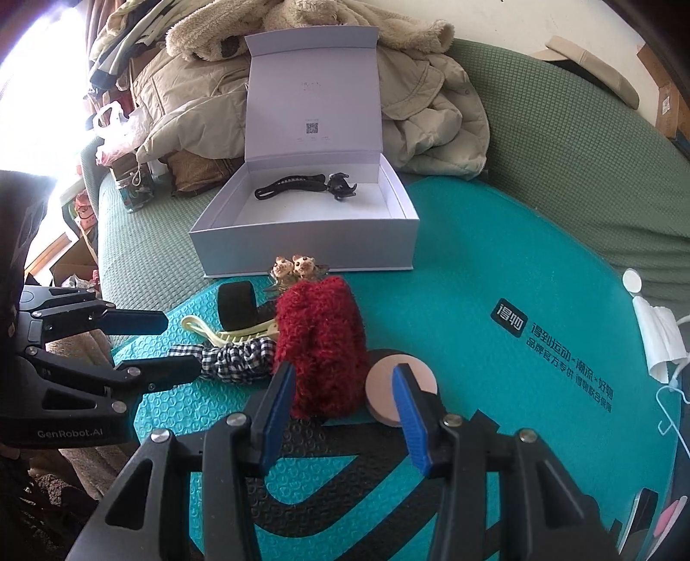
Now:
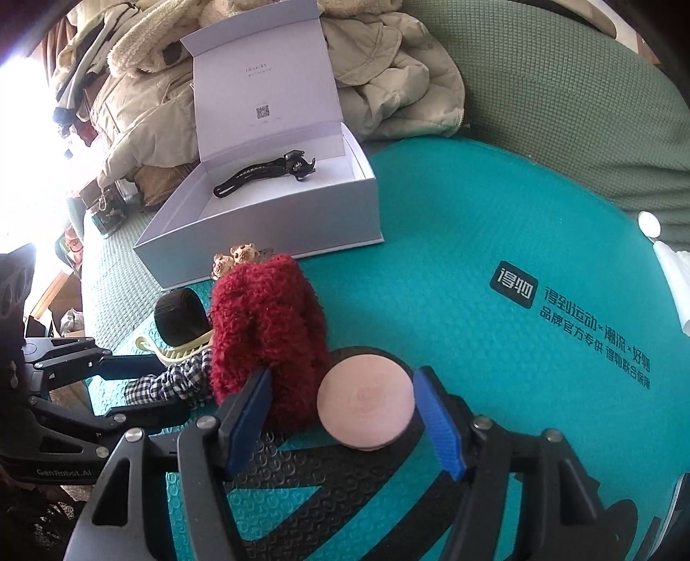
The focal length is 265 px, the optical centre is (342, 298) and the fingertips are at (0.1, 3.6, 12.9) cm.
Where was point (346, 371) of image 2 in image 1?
[383, 369]
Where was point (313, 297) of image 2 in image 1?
[358, 311]
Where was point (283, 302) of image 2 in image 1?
[339, 316]
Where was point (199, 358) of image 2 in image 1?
[258, 345]
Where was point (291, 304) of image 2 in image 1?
[346, 318]
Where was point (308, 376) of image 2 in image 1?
[353, 375]
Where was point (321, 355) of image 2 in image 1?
[364, 358]
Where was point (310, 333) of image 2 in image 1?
[356, 341]
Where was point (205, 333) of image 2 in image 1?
[261, 323]
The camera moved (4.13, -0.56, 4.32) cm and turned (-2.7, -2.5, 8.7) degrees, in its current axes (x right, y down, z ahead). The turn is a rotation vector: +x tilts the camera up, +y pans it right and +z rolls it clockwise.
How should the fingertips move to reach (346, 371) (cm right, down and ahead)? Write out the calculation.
In image 1: (383, 369)
Lens distortion: small
With the camera's turn undone = (383, 369) rotated by (2.7, 2.5, -8.7) degrees = (404, 349)
Parallax in x = 404 − 346 = 58 px
Pixels from centre = 404 − 342 = 62 px
Depth = (focal length × move right − pixels from centre × move ahead) / parallax = (265 × 4.13 − 62 × 4.32) / 58 = (1094.45 − 267.84) / 58 = 826.61 / 58 = 14.3 cm
Right of the camera = (x − centre x) × depth / focal length = (346 − 342) × 14.3 / 265 = 0.2 cm
Down from the camera = (y − centre y) × depth / focal length = (371 − 298) × 14.3 / 265 = 3.9 cm
From the fingertips = (right, down, depth) − fingertips = (0.2, 3.9, 14.3) − (0.1, 3.6, 12.9) = (0.1, 0.3, 1.4) cm
If I closed now, would that point be between the fingertips? maybe
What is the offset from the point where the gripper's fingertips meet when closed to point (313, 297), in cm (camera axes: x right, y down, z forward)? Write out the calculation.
In image 1: (358, 311)
Lens distortion: small
With the camera's turn undone = (358, 311) rotated by (2.7, 2.5, -8.7) degrees = (370, 295)
Parallax in x = 370 − 313 = 57 px
Pixels from centre = 370 − 342 = 28 px
Depth = (focal length × move right − pixels from centre × move ahead) / parallax = (265 × 4.13 − 28 × 4.32) / 57 = (1094.45 − 120.96) / 57 = 973.49 / 57 = 17.1 cm
Right of the camera = (x − centre x) × depth / focal length = (313 − 342) × 17.1 / 265 = -1.9 cm
Down from the camera = (y − centre y) × depth / focal length = (297 − 298) × 17.1 / 265 = -0.1 cm
From the fingertips = (right, down, depth) − fingertips = (-1.9, -0.1, 17.1) − (0.1, 3.6, 12.9) = (-2.0, -3.7, 4.2) cm
If I closed now, would that point be between the fingertips? no
